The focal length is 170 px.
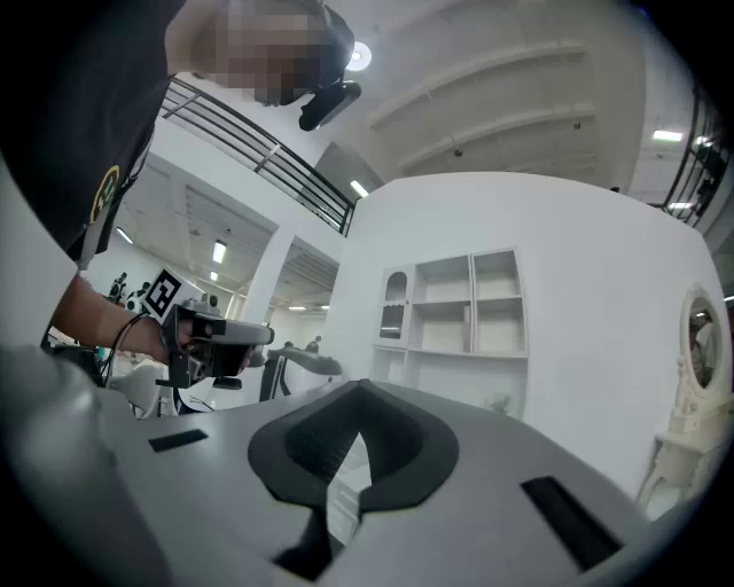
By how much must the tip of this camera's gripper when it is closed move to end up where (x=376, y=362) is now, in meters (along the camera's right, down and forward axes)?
(0.087, 0.453, 1.148)

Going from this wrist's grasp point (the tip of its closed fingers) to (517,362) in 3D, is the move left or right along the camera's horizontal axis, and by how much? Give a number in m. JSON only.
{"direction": "right", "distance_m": 0.923}

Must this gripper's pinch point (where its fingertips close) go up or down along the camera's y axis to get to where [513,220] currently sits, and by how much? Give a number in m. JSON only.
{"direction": "up", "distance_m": 0.647}

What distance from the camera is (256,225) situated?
6.789ft

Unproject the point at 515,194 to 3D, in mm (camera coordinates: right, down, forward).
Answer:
(1302, -884, 1105)

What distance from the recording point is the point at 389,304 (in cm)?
129.5

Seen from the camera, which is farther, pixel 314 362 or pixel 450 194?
pixel 450 194

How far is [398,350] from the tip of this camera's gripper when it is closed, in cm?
108.8

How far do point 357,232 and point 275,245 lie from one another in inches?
46.28

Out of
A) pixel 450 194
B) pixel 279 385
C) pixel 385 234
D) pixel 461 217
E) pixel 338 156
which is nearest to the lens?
pixel 279 385

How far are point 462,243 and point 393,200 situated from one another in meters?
1.292

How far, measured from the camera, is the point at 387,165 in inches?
147.03

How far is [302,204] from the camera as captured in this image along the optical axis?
6.597 feet

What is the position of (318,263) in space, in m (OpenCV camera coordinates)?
(-0.756, -0.515, 2.666)

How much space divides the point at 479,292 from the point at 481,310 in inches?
6.65

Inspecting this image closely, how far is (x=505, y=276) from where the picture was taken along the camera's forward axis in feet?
3.356

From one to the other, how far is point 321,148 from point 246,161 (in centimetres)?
156.4

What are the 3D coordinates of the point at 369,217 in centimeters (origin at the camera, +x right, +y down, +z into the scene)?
(5.5, -113.2, 237.5)

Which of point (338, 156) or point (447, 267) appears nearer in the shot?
point (447, 267)

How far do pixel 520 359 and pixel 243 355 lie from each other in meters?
1.144

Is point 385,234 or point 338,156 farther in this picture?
point 338,156

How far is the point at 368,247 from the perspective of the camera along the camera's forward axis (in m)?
2.132

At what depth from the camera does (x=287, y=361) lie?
1.285 metres

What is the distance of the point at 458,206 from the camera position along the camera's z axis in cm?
145.8

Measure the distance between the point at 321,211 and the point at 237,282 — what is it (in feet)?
12.118

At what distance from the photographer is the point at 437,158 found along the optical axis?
3.498 m

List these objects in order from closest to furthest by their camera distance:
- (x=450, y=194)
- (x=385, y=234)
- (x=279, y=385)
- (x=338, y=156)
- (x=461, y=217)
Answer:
1. (x=279, y=385)
2. (x=461, y=217)
3. (x=450, y=194)
4. (x=385, y=234)
5. (x=338, y=156)
